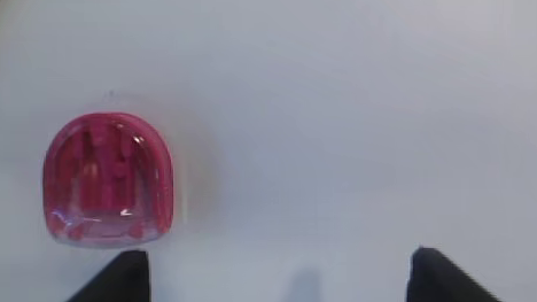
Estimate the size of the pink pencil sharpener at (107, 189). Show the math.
Physical size ~ 4.1 cm
Opposite edges: (107, 113), (107, 246)
Size in pixels = 246 - 113 = 133 px
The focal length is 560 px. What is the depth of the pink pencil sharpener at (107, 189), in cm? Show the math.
Depth = focal length * physical size / size in pixels = 560 * 4.1 / 133 = 17.3 cm
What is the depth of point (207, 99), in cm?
18.3
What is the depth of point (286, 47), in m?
0.181
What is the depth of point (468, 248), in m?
0.184
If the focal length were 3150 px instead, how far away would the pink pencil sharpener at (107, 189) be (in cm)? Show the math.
Depth = focal length * physical size / size in pixels = 3150 * 4.1 / 133 = 97.1 cm
